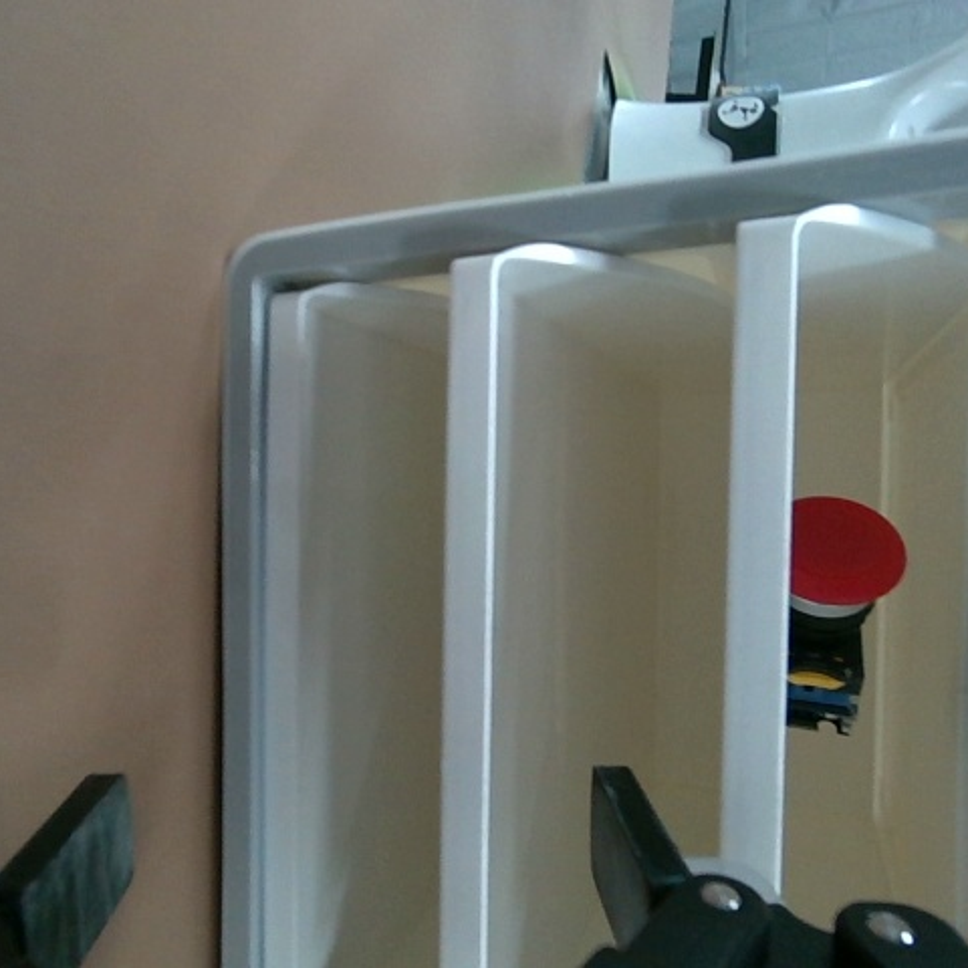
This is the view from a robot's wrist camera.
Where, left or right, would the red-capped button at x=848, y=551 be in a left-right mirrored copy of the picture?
left
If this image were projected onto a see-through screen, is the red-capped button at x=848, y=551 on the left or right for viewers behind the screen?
left
